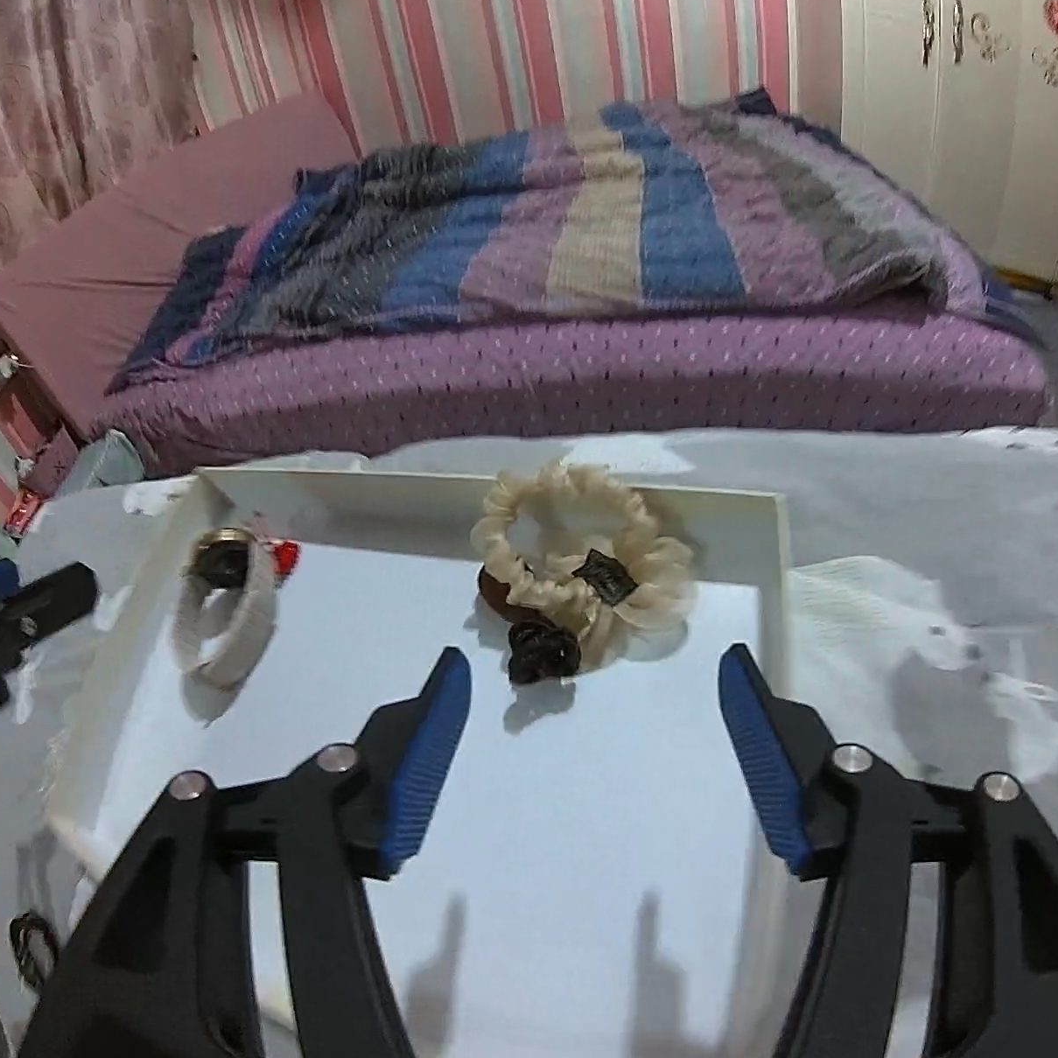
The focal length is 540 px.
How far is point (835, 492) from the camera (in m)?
0.250
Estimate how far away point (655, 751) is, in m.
0.187
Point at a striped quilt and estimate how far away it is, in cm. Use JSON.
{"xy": [645, 208], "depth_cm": 103.0}
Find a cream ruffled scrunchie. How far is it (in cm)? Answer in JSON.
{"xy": [660, 564], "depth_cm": 21.8}
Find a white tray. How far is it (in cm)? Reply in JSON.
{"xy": [582, 915], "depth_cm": 15.1}
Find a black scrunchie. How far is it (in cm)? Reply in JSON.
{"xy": [543, 650], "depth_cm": 19.5}
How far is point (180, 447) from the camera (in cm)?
97.5
